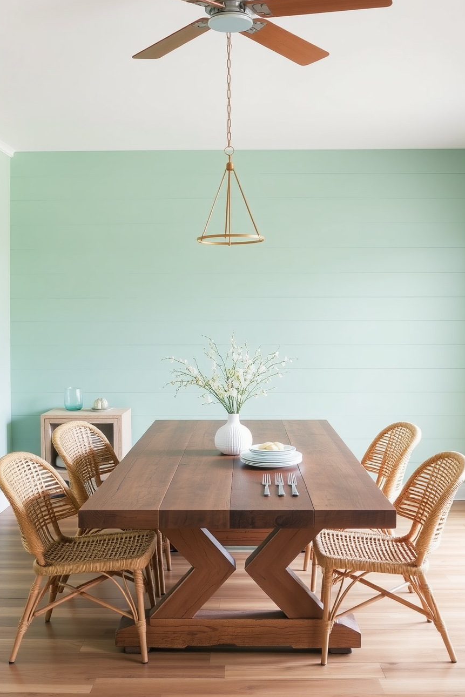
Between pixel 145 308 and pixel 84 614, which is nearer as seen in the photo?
pixel 84 614

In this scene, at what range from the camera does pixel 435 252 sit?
5112 mm

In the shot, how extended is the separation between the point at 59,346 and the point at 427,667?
140 inches

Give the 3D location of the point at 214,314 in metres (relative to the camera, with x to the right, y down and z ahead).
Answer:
(-0.14, -0.26, 5.15)

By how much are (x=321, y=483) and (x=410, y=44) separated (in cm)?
207

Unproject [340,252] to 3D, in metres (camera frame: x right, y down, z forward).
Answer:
(0.84, -0.74, 5.13)

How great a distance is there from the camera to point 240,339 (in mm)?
5166

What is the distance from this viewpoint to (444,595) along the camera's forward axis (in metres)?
3.38

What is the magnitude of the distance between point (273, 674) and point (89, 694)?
28.0 inches

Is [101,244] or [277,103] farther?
[101,244]

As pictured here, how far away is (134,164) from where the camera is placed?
5.12m

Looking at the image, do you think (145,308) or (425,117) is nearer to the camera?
(425,117)

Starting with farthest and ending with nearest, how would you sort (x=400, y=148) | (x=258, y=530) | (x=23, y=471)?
1. (x=400, y=148)
2. (x=258, y=530)
3. (x=23, y=471)

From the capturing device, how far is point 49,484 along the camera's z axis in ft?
10.1

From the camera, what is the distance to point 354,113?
4.20m

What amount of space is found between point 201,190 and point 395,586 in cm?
321

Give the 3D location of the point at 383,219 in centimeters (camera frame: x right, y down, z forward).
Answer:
(117, -100, 512)

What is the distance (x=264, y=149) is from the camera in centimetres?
510

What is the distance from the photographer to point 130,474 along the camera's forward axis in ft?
9.53

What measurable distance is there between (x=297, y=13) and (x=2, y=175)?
11.3 feet

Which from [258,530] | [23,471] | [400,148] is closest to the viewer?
[23,471]

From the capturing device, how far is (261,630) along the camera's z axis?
2761 millimetres

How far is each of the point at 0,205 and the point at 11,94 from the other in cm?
129
